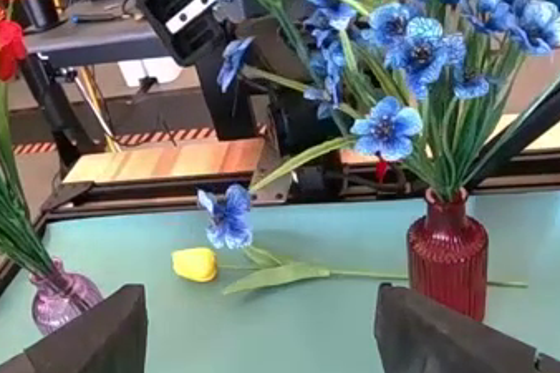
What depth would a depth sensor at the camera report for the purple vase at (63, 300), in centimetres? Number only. 44.9
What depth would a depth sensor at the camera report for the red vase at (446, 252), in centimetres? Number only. 39.5
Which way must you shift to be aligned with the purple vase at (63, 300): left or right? left
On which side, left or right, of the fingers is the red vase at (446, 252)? right
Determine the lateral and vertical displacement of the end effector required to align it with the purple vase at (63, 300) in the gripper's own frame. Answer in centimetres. left 13.8, down 16.6
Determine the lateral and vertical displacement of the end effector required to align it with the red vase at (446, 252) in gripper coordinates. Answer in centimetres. right 16.0, down 10.6
